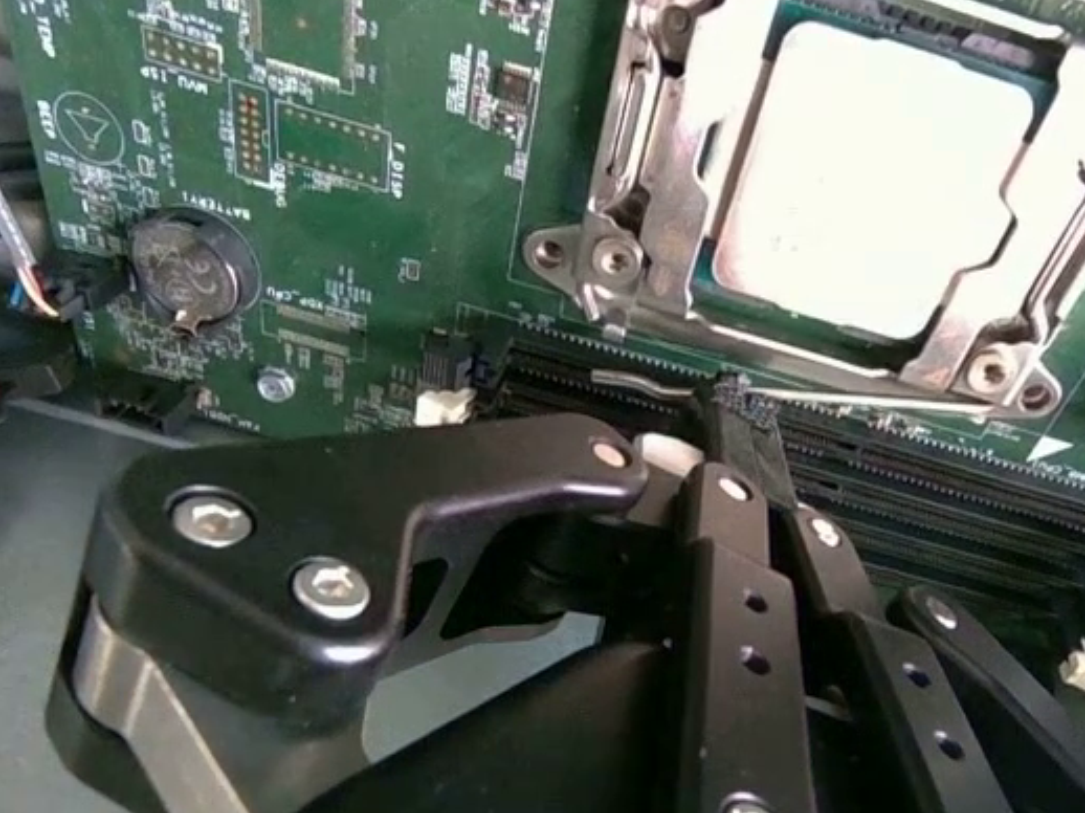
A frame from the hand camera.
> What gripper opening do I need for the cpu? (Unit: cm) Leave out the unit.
4.3
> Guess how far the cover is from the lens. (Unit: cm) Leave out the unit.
13.3
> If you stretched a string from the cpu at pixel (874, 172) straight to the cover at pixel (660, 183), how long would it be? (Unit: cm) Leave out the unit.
3.3
